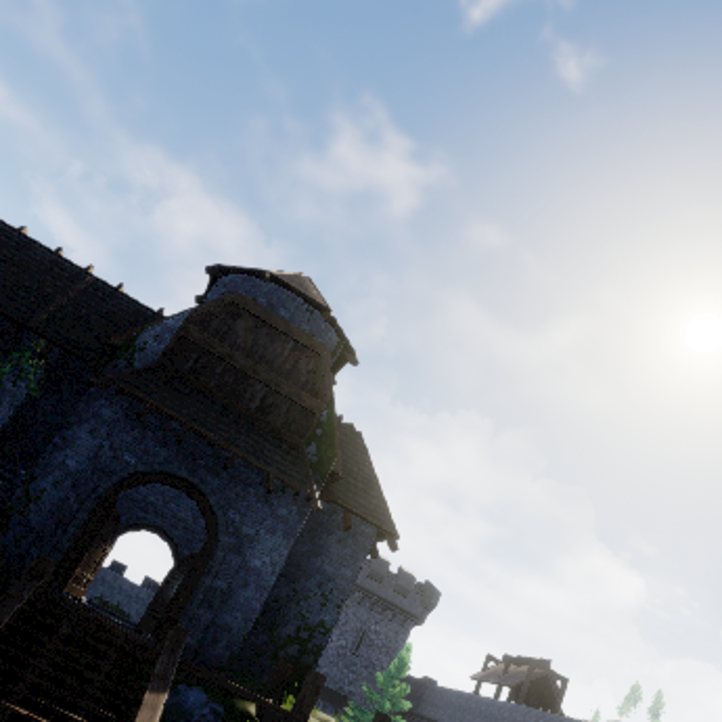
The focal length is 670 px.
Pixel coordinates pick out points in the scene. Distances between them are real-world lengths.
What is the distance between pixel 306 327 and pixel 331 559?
7.87m

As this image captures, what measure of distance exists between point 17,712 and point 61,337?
1215cm

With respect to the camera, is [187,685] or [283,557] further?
[283,557]

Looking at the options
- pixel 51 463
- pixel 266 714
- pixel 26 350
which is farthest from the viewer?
pixel 26 350

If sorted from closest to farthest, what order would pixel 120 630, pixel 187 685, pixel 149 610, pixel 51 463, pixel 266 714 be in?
pixel 120 630
pixel 187 685
pixel 266 714
pixel 51 463
pixel 149 610

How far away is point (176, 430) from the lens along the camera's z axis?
17.1 metres

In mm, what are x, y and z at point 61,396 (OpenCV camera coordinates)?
(-8677, 1153, 19300)

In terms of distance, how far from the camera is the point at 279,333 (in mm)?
19042

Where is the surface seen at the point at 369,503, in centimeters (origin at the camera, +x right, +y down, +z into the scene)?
(25, 469, 2115)

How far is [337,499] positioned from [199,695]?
8.37 m

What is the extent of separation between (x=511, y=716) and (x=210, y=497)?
3421 centimetres

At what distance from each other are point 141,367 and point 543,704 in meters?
41.7

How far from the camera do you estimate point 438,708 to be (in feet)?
163

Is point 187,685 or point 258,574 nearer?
point 187,685

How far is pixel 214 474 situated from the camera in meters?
17.0

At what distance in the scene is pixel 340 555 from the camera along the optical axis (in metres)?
20.4

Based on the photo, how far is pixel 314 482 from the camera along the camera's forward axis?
17.8 meters

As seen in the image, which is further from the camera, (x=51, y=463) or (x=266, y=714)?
(x=51, y=463)

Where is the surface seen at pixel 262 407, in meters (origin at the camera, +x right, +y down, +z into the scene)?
(-2.69, 1.37, 18.14)

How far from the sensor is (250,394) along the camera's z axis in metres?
18.1

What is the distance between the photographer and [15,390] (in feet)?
61.6

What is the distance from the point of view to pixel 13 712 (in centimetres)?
945

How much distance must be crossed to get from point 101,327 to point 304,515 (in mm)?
8921
